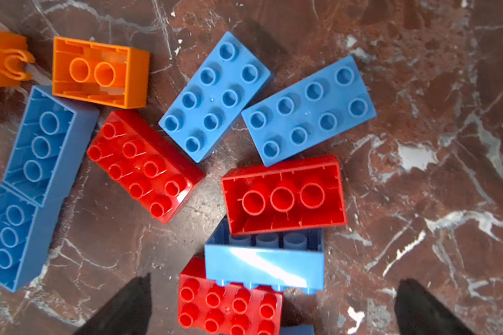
To stop the orange brick at pixel (100, 73) from being pushed sideways into the blue brick at pixel (231, 75), which side of the orange brick at pixel (100, 73) should a stopper go on, right or left, as the camera sees it? Answer: right
To crop away whatever lies beyond the blue brick at pixel (231, 75), on the side opposite the orange brick at pixel (100, 73), which edge of the image would you trim, left or right? Answer: right
